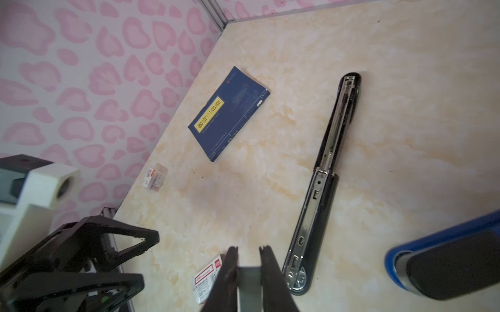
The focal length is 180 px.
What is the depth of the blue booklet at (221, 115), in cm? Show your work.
Physical size ≈ 18.3 cm
Edges: (199, 143), (252, 79)
Apparent size = sqrt((252 - 199)^2 + (143 - 79)^2) = 83 px
Distance from the camera = focal length * physical size / apparent size = 180 * 18.3 / 83 = 39.7 cm
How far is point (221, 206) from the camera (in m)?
0.331
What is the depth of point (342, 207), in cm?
22.5
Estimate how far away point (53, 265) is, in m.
0.157
